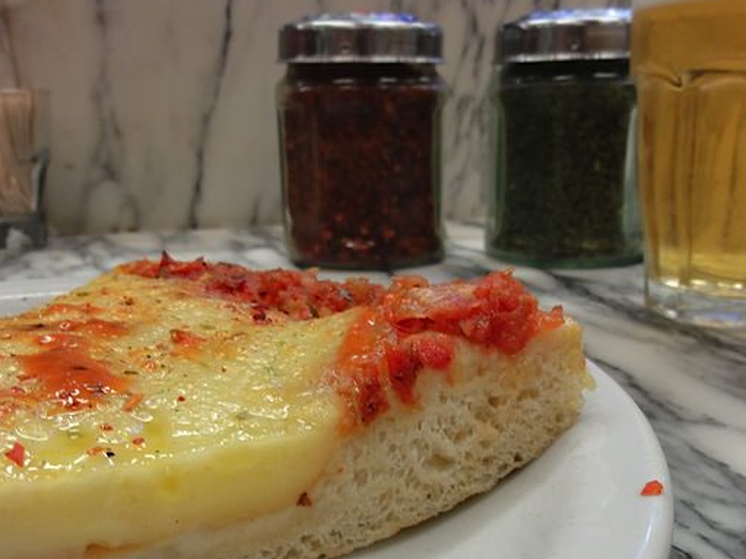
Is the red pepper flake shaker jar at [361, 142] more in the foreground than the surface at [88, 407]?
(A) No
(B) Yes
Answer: (A)
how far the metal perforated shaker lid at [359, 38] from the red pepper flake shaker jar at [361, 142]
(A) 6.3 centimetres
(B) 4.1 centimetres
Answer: (B)
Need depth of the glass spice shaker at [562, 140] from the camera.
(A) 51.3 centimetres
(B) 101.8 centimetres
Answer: (A)
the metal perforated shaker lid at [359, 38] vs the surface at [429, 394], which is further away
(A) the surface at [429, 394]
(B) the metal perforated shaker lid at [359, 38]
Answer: (B)
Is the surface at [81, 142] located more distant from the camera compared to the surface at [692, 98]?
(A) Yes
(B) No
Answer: (A)
